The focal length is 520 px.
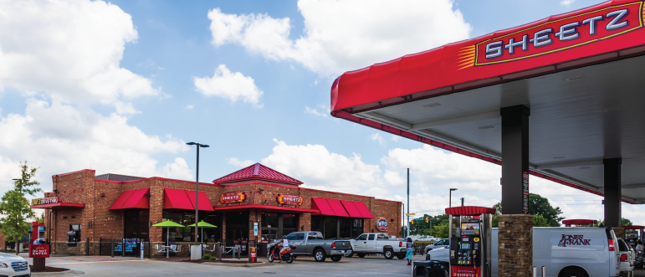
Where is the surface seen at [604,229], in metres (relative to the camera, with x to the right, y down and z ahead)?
(8.79, 2.84, 16.20)

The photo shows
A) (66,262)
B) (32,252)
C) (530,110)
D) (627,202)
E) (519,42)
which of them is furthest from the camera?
(627,202)

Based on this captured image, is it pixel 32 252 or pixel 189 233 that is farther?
pixel 189 233

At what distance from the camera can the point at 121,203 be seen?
120 feet

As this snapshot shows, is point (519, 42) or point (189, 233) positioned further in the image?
point (189, 233)

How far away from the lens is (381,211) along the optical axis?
51.5 meters

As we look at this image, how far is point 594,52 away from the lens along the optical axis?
1227cm

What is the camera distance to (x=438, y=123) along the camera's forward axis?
19766mm

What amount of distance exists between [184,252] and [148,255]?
3.66 m

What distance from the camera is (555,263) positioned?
1686 centimetres

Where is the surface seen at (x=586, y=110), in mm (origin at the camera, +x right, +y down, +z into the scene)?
(8953, -935, 17594)

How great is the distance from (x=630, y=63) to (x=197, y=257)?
24.9 m

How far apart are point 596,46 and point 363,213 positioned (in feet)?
120

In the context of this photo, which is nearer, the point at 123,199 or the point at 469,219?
the point at 469,219

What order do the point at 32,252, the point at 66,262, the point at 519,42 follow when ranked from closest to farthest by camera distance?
the point at 519,42 → the point at 32,252 → the point at 66,262

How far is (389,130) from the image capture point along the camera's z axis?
20.6 metres

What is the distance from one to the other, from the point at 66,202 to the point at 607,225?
3397 centimetres

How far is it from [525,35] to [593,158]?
16.5m

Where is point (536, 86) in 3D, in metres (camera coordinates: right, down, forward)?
(6.11, -1.48, 14.81)

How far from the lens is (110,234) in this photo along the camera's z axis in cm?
3672

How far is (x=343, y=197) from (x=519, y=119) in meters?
30.8

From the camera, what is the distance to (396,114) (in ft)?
61.1

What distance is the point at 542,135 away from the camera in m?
21.8
